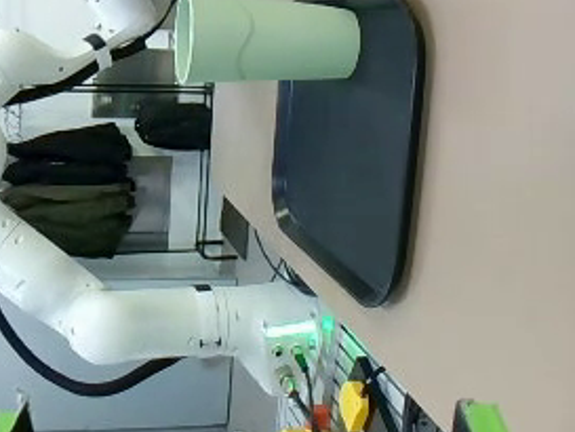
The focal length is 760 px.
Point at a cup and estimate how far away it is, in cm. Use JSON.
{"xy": [232, 38], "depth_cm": 63.4}
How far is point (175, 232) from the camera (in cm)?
479.8
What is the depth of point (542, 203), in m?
0.422
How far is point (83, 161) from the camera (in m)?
4.256
